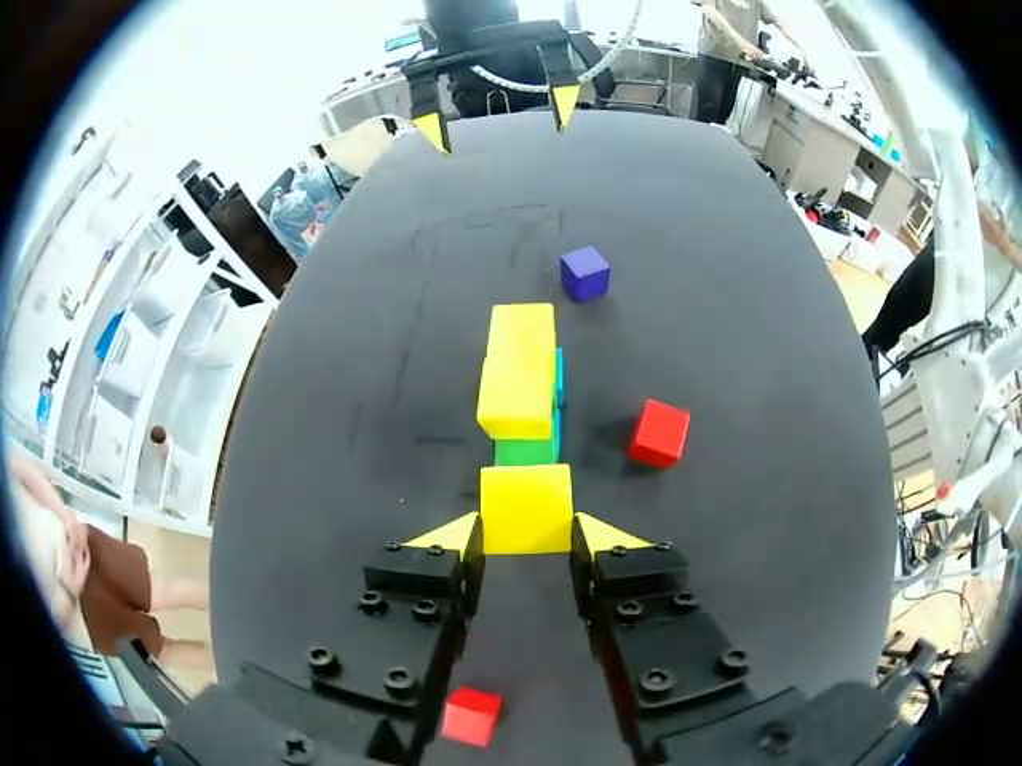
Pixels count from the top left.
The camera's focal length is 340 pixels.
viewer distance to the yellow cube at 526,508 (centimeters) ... 10.3
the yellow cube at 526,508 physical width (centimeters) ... 2.9
